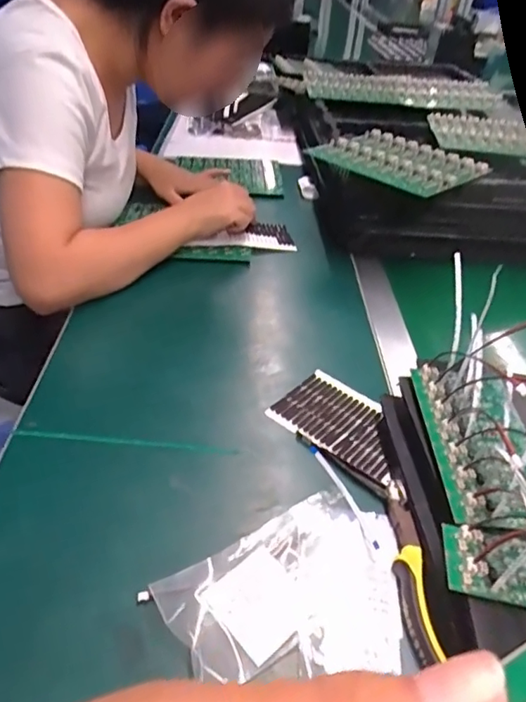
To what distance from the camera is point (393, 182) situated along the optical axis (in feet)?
2.147

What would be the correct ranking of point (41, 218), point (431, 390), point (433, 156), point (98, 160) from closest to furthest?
point (431, 390) < point (41, 218) < point (98, 160) < point (433, 156)

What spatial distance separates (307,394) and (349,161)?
0.348 meters

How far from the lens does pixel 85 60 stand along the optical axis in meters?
0.629

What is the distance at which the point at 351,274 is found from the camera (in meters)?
0.744

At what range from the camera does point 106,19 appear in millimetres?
614

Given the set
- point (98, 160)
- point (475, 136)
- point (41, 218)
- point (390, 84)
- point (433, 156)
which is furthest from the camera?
point (390, 84)

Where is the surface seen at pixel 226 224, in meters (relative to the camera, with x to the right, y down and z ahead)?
(-0.049, -0.169, 0.702)

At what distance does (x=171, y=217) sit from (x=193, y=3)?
0.248 meters

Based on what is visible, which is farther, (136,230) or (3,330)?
(3,330)

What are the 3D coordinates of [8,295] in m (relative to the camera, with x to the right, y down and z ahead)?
(-0.361, -0.079, 0.746)

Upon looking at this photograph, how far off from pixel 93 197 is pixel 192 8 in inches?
10.17

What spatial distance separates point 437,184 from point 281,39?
109.7 centimetres

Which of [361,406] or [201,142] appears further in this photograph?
[201,142]

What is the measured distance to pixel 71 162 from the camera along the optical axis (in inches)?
22.69

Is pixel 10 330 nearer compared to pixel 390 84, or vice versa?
pixel 10 330

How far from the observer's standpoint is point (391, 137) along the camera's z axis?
0.778 meters

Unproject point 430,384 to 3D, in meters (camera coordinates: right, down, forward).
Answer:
(0.141, 0.028, 0.442)

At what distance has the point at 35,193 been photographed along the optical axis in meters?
0.570

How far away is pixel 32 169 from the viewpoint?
553 millimetres

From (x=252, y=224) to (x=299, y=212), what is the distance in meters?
0.118

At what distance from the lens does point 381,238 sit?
2.394 ft

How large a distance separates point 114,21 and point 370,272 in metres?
0.442
